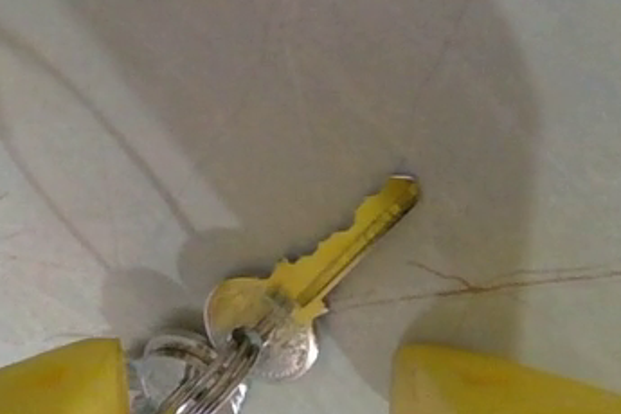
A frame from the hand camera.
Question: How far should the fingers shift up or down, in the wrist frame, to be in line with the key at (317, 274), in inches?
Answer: up 0.5

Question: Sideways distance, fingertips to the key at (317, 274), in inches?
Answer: right 0.3

